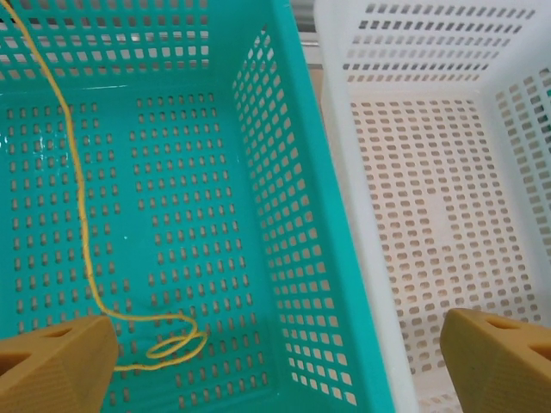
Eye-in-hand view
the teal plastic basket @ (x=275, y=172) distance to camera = 0.24 m
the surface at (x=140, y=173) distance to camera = 0.28 m
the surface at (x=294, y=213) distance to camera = 0.22 m
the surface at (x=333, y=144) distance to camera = 0.22 m
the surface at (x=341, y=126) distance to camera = 0.21 m
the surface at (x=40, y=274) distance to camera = 0.24 m
